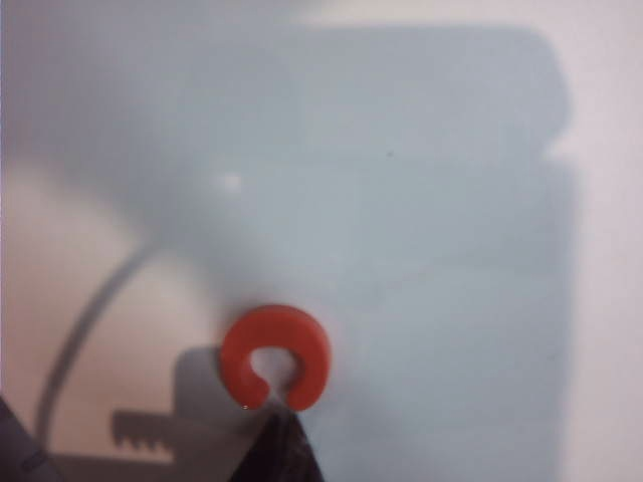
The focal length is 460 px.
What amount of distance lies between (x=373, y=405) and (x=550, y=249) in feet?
0.162

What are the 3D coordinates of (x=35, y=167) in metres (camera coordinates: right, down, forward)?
(-0.064, -0.016, 0.101)

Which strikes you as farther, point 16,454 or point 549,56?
point 16,454

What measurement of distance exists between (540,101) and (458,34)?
21mm

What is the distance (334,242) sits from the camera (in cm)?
9.7

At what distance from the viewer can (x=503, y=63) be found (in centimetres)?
8.9

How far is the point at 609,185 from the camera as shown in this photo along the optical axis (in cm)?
9.0

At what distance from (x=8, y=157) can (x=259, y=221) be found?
5.8cm

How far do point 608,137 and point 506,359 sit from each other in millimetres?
49

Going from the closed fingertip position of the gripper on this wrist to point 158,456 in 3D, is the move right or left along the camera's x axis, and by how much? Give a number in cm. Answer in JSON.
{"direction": "left", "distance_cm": 3.0}

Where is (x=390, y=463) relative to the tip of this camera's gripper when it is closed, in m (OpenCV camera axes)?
(0.023, 0.012, 0.005)

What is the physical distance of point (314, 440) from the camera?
0.334 ft

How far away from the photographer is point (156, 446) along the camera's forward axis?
0.347ft

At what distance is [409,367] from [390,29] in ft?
0.228

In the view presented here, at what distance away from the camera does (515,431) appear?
9.7 cm

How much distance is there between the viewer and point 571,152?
90mm

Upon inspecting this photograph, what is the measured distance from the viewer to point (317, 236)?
0.097m

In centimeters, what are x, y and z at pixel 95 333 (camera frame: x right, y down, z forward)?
(-5.2, 2.1, 10.4)

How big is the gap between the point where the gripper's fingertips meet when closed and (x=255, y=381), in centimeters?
1.0

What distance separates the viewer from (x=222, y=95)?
9.6cm

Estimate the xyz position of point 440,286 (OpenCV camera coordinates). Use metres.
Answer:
(0.024, 0.010, 0.096)

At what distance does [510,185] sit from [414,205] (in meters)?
0.019
